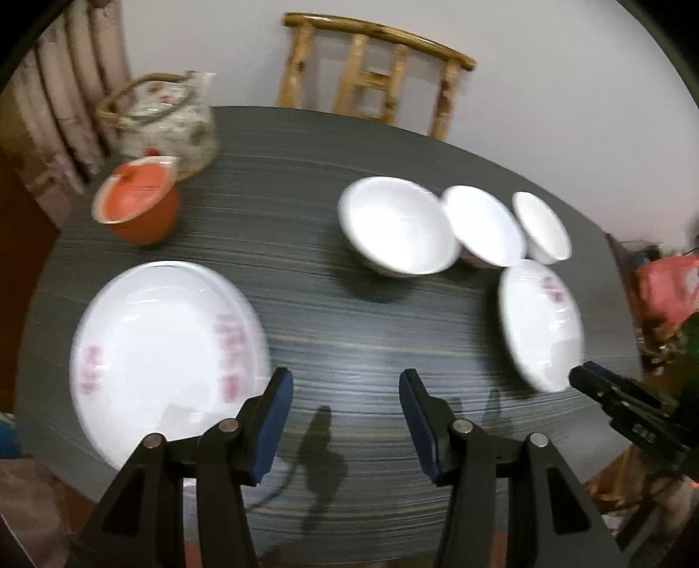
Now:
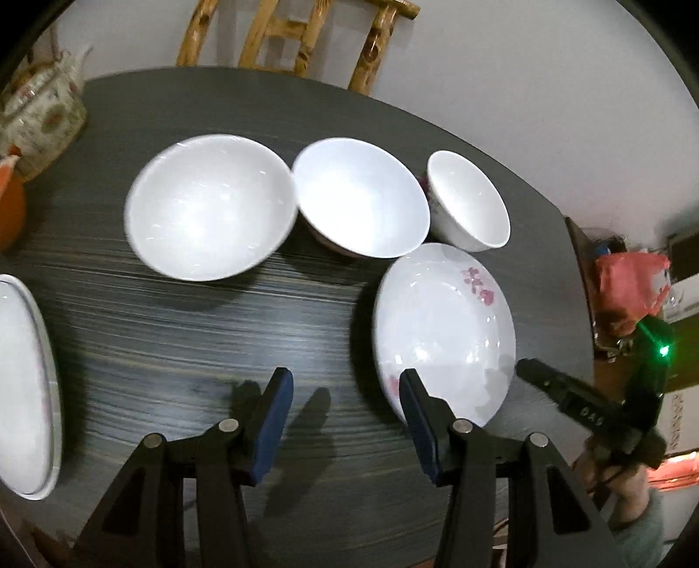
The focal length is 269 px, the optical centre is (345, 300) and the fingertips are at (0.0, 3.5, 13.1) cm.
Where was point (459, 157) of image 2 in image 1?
[532, 195]
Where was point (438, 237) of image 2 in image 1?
[527, 254]
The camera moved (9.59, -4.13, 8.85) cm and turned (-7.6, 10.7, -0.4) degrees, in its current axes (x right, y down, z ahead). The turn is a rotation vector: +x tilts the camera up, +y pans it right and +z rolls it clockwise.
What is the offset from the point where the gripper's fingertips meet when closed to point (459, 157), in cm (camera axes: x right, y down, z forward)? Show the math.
Same point in image 1: (532, 195)
Lens distortion: too large to triangulate
Estimated depth ≈ 24.3 cm
Right of the camera ≈ 12.5 cm
Down from the camera ≈ -15.7 cm
Offset = (right, down, depth) − fingertips = (12.5, -15.7, 24.3) − (0.0, 3.5, 13.1) = (12.5, -19.2, 11.2) cm
Would closing now pinch that exact spot? no
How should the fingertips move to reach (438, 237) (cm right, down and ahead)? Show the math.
Same point in image 1: (527, 254)
Lens distortion: too large to triangulate
Estimated depth ≈ 24.0 cm
Right of the camera ≈ 8.9 cm
Down from the camera ≈ -6.0 cm
Offset = (right, down, depth) − fingertips = (8.9, -6.0, 24.0) − (0.0, 3.5, 13.1) = (8.9, -9.5, 10.9) cm
Would closing now pinch that exact spot? no
